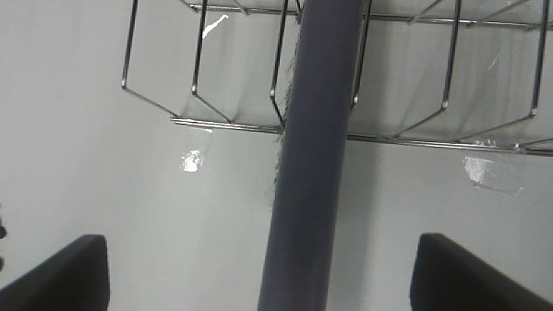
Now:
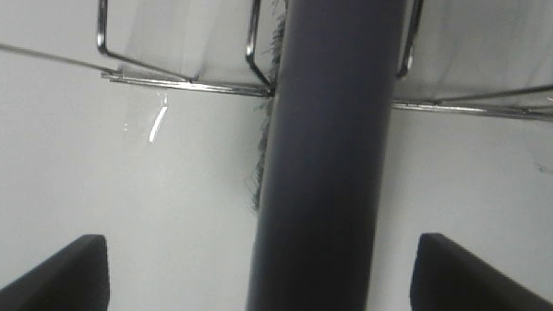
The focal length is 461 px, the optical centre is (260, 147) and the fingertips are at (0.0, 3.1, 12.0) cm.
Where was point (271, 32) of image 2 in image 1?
[284, 91]
